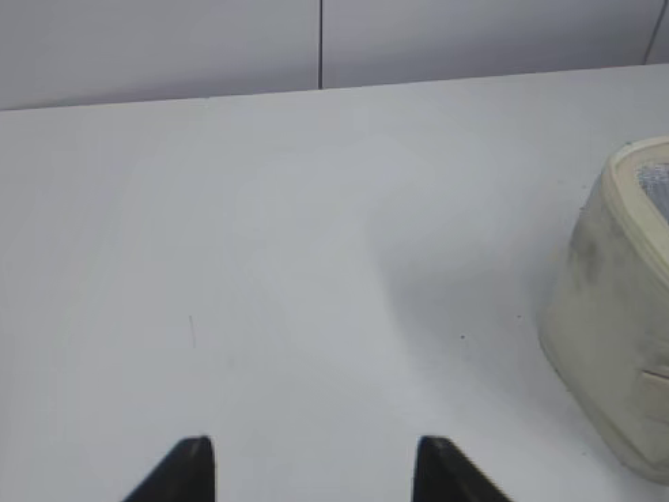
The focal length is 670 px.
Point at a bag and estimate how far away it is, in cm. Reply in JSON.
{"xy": [638, 313], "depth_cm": 34.9}
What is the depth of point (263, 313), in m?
0.491
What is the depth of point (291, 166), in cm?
62.5
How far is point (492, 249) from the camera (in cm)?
53.6
